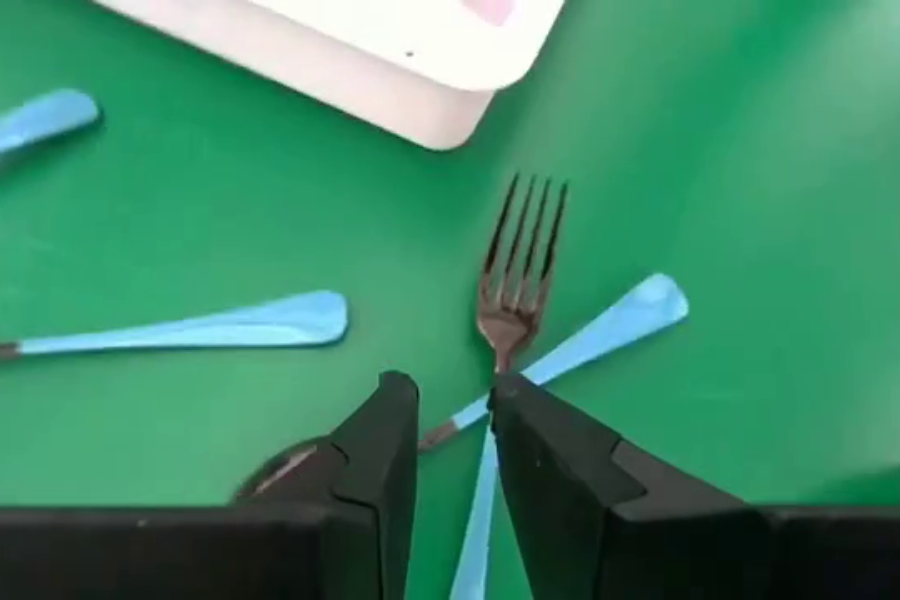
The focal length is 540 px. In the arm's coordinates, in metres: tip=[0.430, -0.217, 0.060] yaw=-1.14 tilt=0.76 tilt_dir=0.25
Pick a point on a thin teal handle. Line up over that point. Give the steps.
Thin teal handle: pixel (650, 309)
Where the gripper would land: (406, 438)
Gap right in the image ≈ 0.083 m
Gap up in the image ≈ 0.043 m
Image right, in the arm's axes = (cos(yaw), sin(yaw)) = (cos(-1.14), sin(-1.14)) = (0.418, -0.909)
Image up, in the arm's axes = (-sin(yaw), cos(yaw)) = (0.909, 0.418)
Move = gap right × image right + gap up × image up = 0.083 × (0.418, -0.909) + 0.043 × (0.909, 0.418) = (0.074, -0.057) m
Goal = tip + move = (0.430, -0.217) + (0.074, -0.057) = (0.504, -0.274) m
Distance to move = √(0.074² + (-0.057)²) = 0.093 m
Lined up before the move (within 0.02 m)? 0.093 ≥ 0.02, so no
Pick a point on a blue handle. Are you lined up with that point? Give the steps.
Blue handle: pixel (60, 110)
Where the gripper would land: (406, 438)
Gap right in the image ≈ -0.121 m
Gap up in the image ≈ 0.110 m
Image right, in the arm's axes = (cos(yaw), sin(yaw)) = (cos(-1.14), sin(-1.14)) = (0.418, -0.909)
Image up, in the arm's axes = (-sin(yaw), cos(yaw)) = (0.909, 0.418)
Move = gap right × image right + gap up × image up = -0.121 × (0.418, -0.909) + 0.110 × (0.909, 0.418) = (0.049, 0.156) m
Goal = tip + move = (0.430, -0.217) + (0.049, 0.156) = (0.479, -0.061) m
Distance to move = √(0.049² + 0.156²) = 0.164 m
Lined up (within 0.02 m)? 0.164 ≥ 0.02, so no
